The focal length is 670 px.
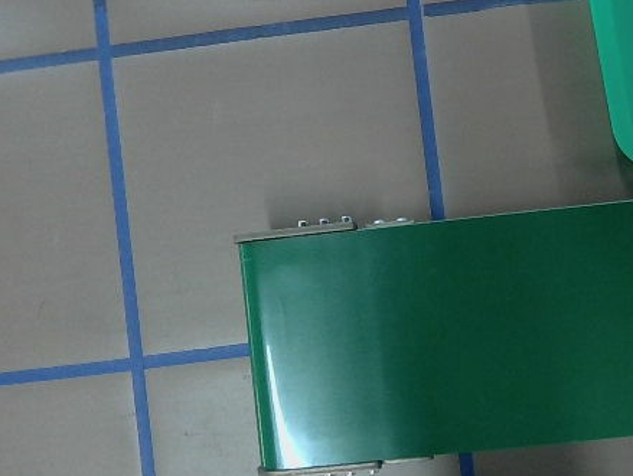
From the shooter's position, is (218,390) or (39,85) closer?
(218,390)

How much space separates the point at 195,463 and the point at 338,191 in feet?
0.766

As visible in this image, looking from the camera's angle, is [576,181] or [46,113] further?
[46,113]

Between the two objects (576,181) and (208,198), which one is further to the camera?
(208,198)

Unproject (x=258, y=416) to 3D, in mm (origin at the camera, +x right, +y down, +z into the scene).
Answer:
(-38, 117, 436)

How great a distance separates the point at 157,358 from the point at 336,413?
16.2 cm

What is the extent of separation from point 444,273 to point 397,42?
194mm

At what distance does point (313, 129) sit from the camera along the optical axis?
516 millimetres

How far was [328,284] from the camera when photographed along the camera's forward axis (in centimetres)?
43.2

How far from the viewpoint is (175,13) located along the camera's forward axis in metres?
0.536

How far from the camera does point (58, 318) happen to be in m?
0.529

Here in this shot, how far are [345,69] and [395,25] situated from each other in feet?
0.168

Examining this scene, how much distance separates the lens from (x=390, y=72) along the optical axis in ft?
1.678

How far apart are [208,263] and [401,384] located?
0.183 metres

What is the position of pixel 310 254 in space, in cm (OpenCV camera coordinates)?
(-0.4, 1.1, 43.5)

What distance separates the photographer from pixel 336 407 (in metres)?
0.427

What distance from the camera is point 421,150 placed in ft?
1.654

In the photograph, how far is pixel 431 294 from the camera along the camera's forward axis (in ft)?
1.390

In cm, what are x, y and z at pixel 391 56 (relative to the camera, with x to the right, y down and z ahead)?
(5.7, -13.8, 51.2)

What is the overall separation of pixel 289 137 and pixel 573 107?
0.707 ft

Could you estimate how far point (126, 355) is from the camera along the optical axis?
520mm
